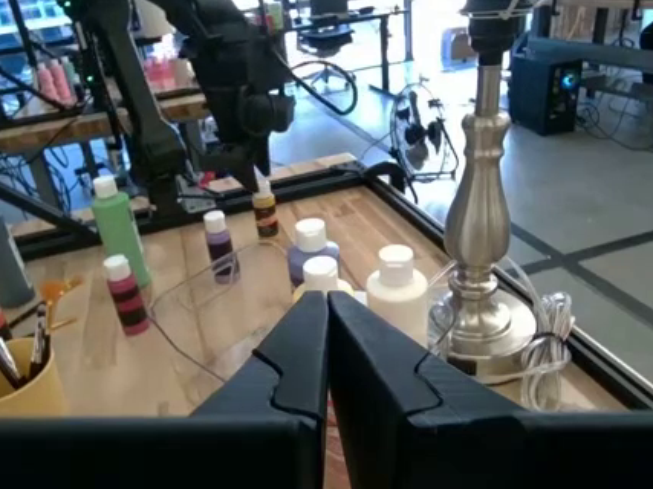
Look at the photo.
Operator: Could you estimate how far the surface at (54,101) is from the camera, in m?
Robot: 1.657 m
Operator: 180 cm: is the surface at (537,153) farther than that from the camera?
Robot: yes
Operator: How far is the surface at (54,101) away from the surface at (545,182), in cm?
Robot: 242.5 cm
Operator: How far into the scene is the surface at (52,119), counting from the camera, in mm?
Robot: 1589 mm
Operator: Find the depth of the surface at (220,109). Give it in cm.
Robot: 63.7 cm
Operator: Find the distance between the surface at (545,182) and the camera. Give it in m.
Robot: 2.796 m
